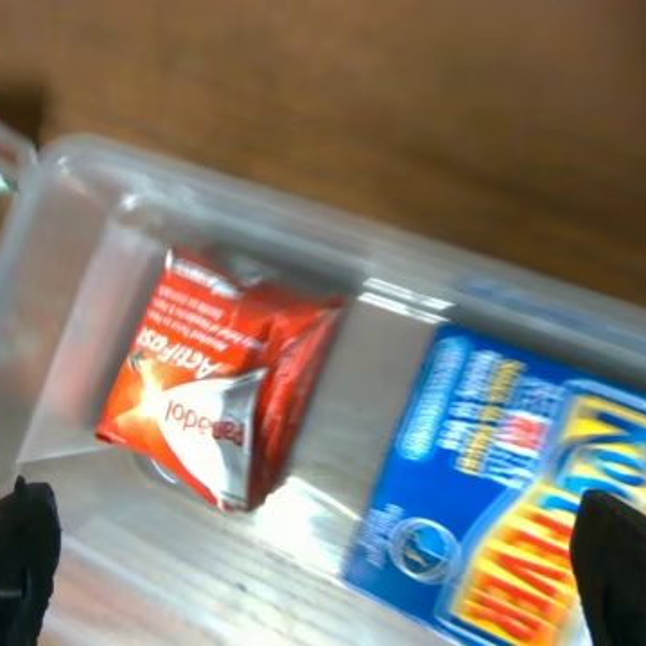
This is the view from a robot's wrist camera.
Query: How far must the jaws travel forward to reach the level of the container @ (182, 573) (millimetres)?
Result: Around 115 mm forward.
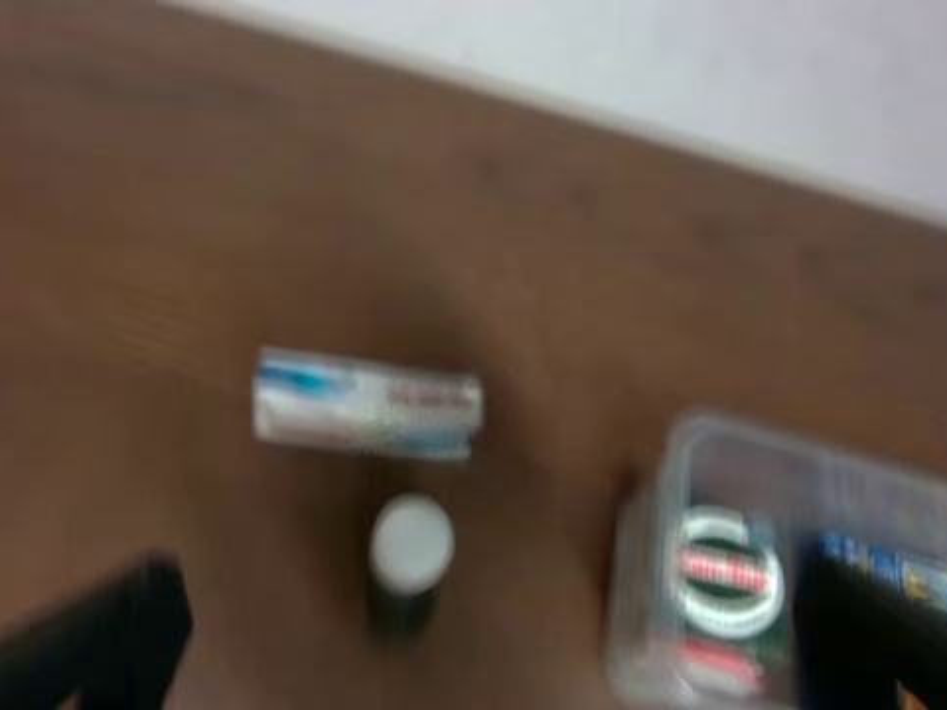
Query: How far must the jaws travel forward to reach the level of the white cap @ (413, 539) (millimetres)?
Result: Around 119 mm forward.
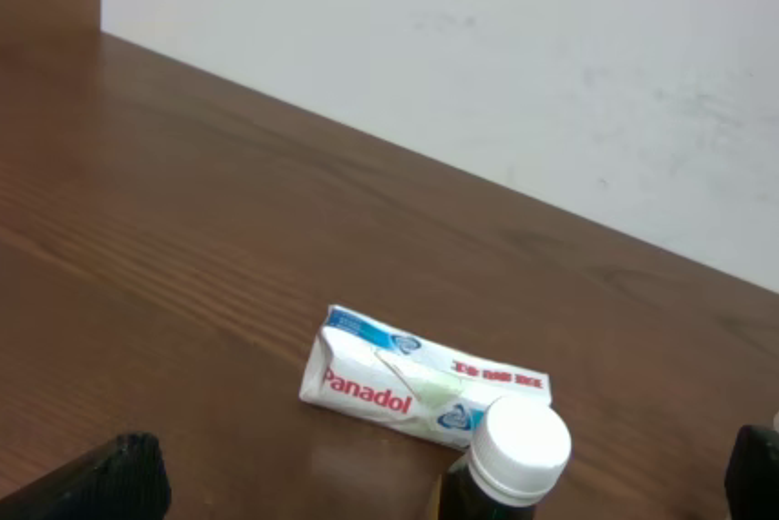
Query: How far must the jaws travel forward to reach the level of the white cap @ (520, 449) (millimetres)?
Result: Around 66 mm forward.
